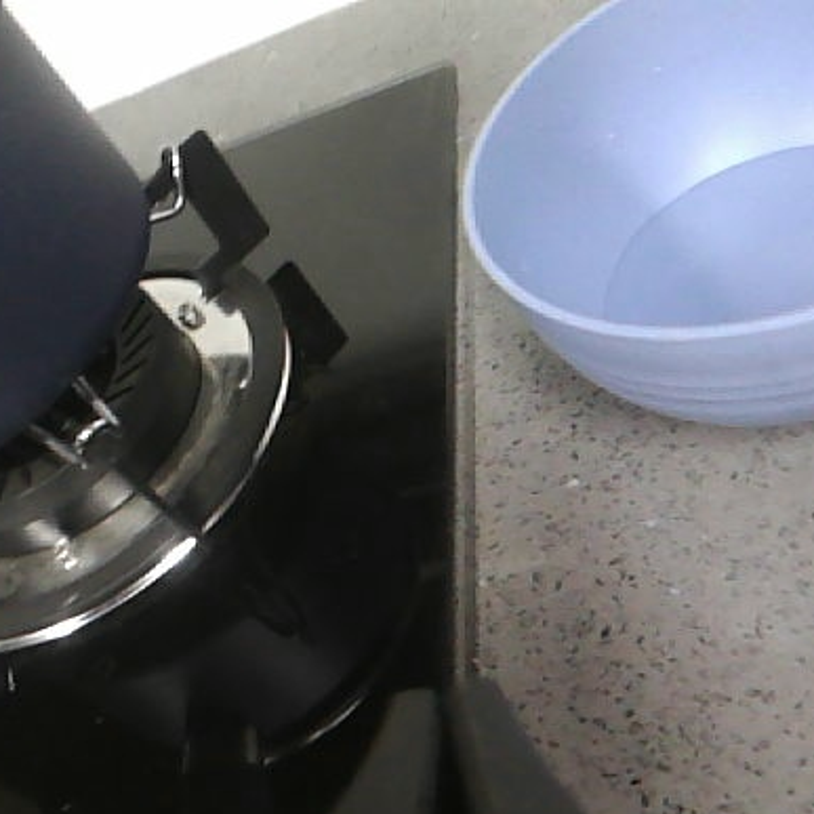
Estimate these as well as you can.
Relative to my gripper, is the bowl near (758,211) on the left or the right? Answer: right
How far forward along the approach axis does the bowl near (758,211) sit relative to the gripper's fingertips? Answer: about 22.6 cm
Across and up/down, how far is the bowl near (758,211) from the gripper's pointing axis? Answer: right by 9.7 cm, then up by 3.7 cm
